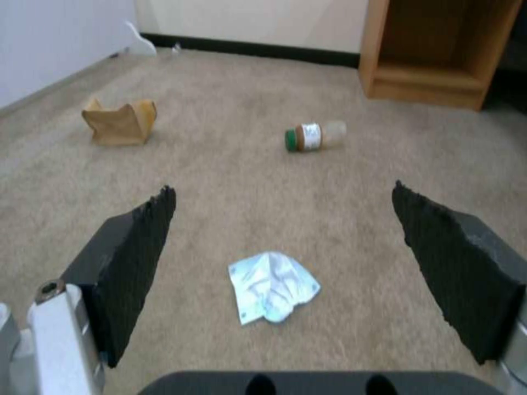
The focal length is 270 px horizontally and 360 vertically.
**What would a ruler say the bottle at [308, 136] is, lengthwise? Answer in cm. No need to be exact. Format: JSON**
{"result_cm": 17}

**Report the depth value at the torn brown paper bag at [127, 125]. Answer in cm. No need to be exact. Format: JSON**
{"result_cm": 68}

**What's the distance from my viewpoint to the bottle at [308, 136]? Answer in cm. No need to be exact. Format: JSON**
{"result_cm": 69}

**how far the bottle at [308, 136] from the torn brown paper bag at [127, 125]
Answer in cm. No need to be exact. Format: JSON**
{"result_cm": 46}

